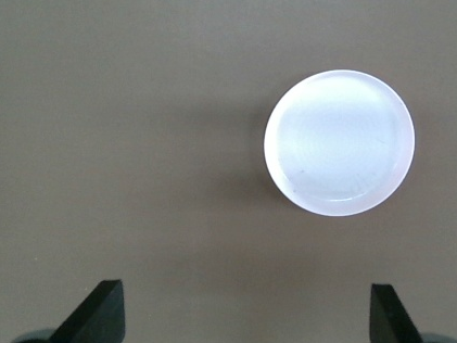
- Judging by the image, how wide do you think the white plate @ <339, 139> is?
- It measures about 7.3 in.
